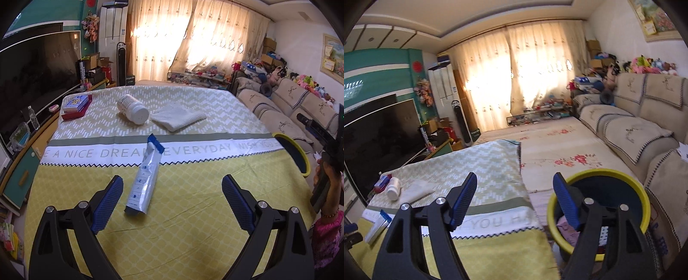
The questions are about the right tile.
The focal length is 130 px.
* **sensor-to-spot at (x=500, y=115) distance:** 291 centimetres.
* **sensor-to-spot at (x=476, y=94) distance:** 275 centimetres.
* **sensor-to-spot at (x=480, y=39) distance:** 221 centimetres.
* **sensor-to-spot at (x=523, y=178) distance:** 111 centimetres.
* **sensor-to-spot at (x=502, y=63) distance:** 245 centimetres.
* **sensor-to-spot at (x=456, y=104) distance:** 226 centimetres.
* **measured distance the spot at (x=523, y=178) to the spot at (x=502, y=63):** 239 centimetres.
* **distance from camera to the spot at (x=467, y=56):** 239 centimetres.
